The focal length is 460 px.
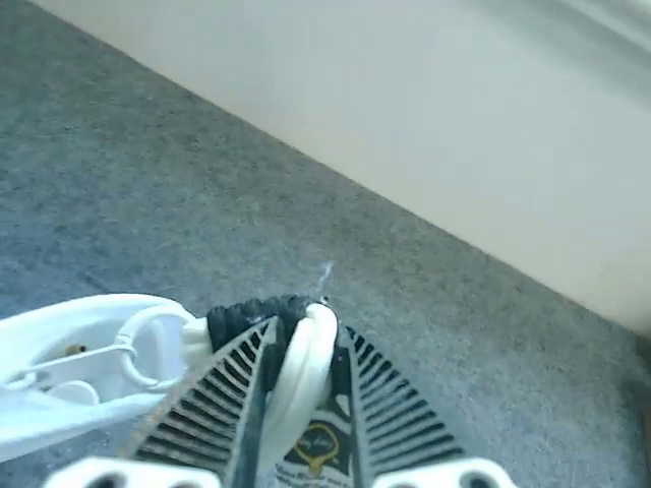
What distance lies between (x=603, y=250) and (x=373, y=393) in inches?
17.57

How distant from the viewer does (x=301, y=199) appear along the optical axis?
456 millimetres

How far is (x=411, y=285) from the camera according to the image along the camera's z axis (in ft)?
1.445

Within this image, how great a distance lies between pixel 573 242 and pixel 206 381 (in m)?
0.451

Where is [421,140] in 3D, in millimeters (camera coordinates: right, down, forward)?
(80, -99, 439)

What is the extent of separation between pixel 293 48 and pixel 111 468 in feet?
1.337

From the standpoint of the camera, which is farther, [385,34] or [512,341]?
[512,341]

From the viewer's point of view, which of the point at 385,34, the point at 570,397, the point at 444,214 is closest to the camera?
the point at 385,34

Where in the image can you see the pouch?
(72, 357)

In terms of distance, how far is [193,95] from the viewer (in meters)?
0.492

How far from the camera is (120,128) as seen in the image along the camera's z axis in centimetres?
43.0

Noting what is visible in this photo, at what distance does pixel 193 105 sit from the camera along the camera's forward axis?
48.2 cm

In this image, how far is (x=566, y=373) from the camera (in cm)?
44.5

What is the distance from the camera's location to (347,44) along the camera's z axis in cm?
39.8

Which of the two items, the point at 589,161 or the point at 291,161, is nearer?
the point at 589,161

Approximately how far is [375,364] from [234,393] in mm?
32

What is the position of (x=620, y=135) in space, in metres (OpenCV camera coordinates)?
(0.233, -0.089, 0.379)

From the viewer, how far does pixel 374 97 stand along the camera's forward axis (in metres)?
0.425
